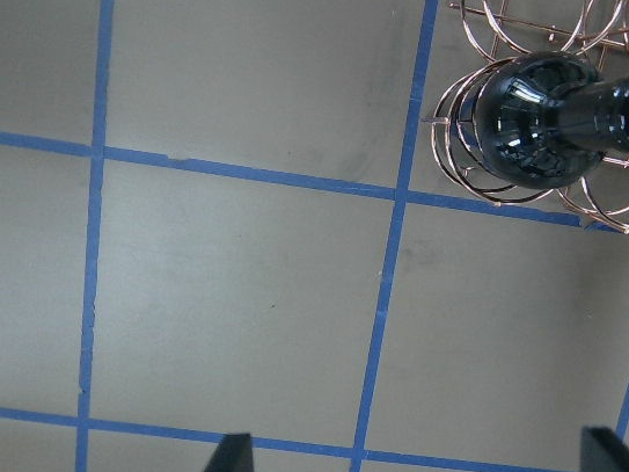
Is the bottle at (547, 116) rightward of where the gripper currently is?
Yes.

How far is it, along the gripper's heading, from the fingertips to the bottle at (547, 116)? (in inches)
About 4.3 inches, forward only.

